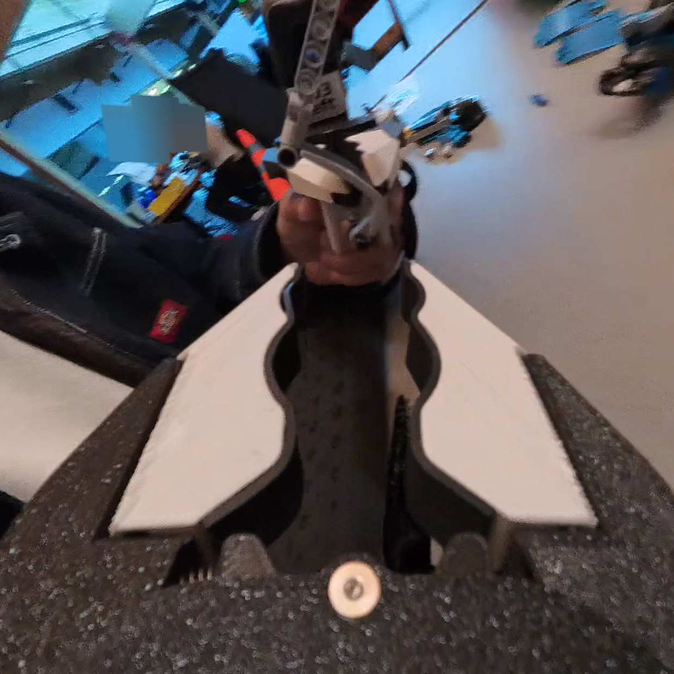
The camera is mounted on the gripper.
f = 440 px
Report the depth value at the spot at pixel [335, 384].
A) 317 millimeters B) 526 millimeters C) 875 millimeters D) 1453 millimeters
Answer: A
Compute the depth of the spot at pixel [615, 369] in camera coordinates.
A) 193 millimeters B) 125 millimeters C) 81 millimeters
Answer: A
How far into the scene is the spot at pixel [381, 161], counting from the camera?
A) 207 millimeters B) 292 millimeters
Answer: A
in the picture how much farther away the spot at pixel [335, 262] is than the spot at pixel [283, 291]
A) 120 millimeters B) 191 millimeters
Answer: B
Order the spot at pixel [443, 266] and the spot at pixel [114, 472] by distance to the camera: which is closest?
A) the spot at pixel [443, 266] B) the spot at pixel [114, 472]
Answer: B
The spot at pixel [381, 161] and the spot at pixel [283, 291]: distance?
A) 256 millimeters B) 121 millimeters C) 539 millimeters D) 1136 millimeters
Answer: B
